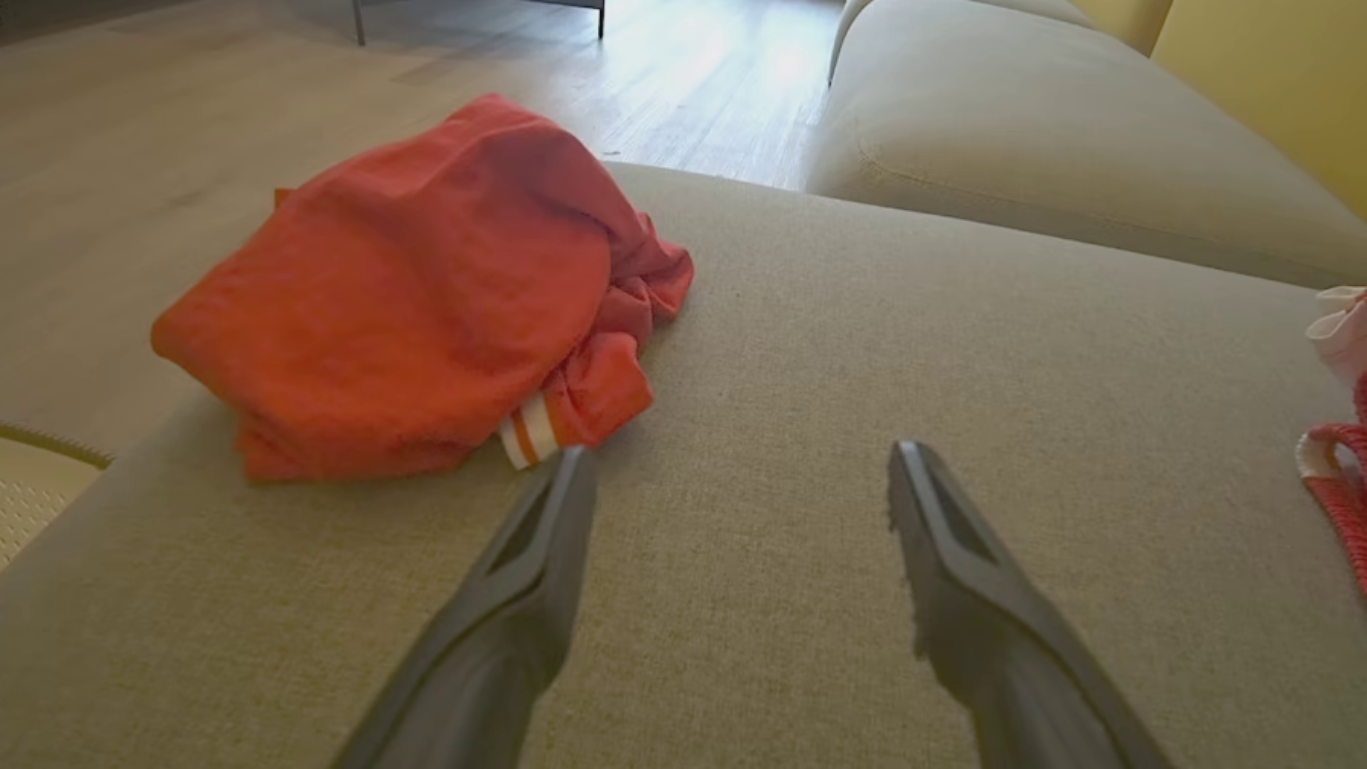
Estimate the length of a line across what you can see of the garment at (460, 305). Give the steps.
Actual span ≈ 15.5 cm
Edges: (245, 465), (618, 189)
Apparent span = √((618 - 245)² + (465 - 189)²) = 464 px
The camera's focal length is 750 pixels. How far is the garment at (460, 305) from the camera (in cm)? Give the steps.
Depth = focal length × actual span / apparent span = 750 × 15.5 / 464 = 25.1 cm
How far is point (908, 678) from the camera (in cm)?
20.6
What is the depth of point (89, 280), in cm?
95.0
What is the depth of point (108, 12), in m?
1.84
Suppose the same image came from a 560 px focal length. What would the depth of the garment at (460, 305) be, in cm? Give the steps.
Depth = focal length × actual span / apparent span = 560 × 15.5 / 464 = 18.7 cm
